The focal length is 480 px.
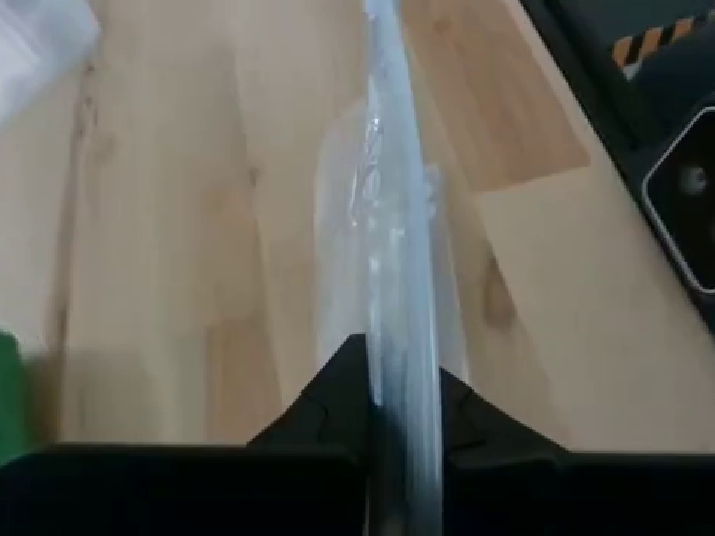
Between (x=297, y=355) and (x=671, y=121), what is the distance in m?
0.17

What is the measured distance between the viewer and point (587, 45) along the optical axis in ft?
0.71

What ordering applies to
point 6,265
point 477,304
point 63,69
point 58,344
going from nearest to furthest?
point 477,304 → point 58,344 → point 6,265 → point 63,69

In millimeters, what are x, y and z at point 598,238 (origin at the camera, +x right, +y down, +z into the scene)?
(85, -10, 178)

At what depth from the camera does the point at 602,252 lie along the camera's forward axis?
17.6 centimetres

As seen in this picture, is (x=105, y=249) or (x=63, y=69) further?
(x=63, y=69)

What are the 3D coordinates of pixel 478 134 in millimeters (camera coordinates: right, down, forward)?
(50, -56, 206)

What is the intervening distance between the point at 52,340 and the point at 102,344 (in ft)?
0.08

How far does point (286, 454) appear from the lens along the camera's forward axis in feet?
0.11

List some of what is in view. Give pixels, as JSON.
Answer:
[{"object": "clear plastic bag", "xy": [392, 224]}]

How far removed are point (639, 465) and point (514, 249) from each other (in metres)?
0.15

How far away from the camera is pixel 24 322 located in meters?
0.20

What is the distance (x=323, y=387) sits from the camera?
76mm

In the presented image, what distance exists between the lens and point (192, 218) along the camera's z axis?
212 millimetres

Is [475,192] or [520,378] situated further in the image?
[475,192]

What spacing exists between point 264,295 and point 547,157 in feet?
0.41

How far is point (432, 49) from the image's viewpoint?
0.23 m

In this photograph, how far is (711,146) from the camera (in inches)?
5.41
